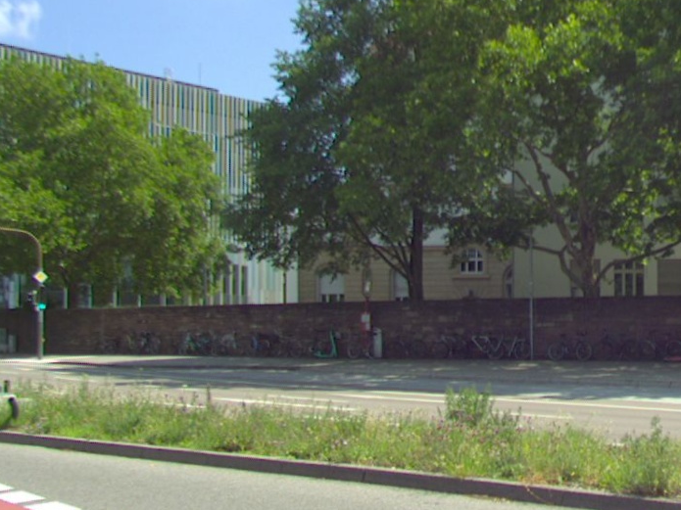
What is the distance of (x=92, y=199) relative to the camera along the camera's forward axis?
5879 cm

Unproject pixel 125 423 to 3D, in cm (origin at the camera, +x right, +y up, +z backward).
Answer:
(-232, -184, -1168)

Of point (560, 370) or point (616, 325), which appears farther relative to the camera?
point (616, 325)

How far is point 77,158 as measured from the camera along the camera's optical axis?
189 ft

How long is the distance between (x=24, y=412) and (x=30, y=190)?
41091 mm

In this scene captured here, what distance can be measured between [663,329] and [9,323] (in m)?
40.4

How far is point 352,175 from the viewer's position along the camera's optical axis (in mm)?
36341

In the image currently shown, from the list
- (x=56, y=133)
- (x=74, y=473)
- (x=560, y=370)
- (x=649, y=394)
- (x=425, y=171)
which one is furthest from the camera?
(x=56, y=133)

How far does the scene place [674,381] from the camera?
23.3 metres

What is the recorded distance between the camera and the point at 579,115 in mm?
25958

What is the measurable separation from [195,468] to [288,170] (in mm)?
26053

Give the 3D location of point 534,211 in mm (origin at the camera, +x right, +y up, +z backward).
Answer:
(7657, 1696, -38341)

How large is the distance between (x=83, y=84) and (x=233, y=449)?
167ft

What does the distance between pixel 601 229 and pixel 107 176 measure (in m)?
29.7

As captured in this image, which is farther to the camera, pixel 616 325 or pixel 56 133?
pixel 56 133

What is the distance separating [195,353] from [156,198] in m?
15.4

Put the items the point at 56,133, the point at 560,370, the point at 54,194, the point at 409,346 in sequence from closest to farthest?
the point at 560,370, the point at 409,346, the point at 54,194, the point at 56,133

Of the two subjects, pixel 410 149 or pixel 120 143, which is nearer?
pixel 410 149

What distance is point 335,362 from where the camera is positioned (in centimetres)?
3968

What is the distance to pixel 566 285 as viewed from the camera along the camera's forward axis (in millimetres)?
43611

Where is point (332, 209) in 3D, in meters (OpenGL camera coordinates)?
(-0.15, 1.54, -35.58)

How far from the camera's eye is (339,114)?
36.6 m

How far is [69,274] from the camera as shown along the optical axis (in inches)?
2253
